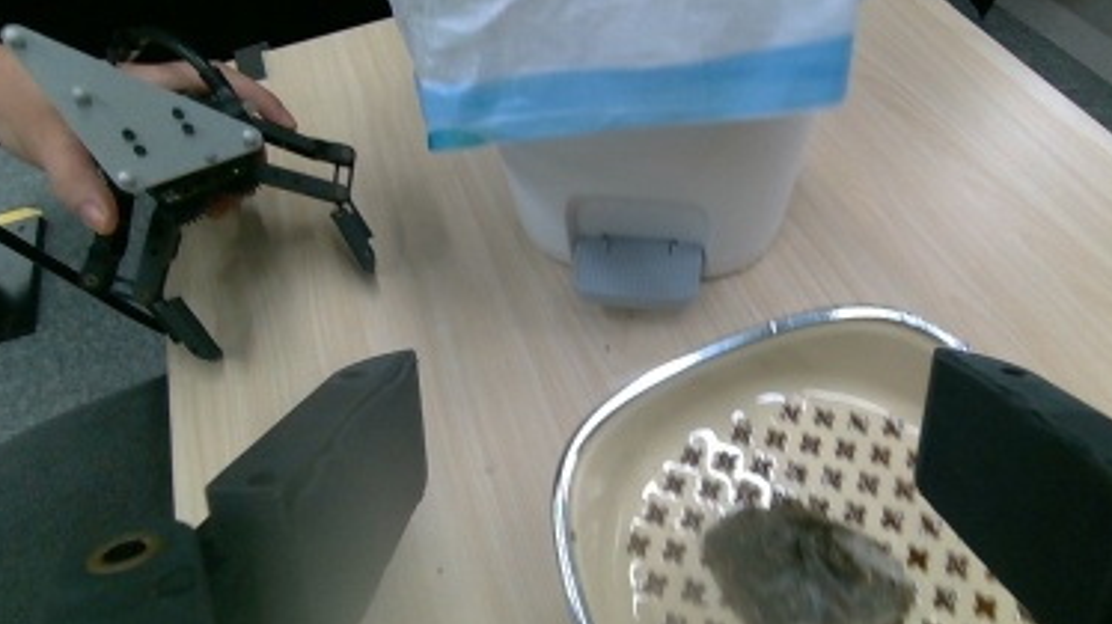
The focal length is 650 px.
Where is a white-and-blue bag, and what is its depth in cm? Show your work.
Position in the image: (542, 60)
Endpoints: (417, 69), (848, 69)
Size in the image = 848 − 417 = 431 px
True size ≈ 13.9 cm
Depth = focal length × true size / size in the image = 650 × 13.9 / 431 = 21.0 cm
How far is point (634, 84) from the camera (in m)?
0.209
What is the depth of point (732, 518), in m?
0.199
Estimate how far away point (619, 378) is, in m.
0.343
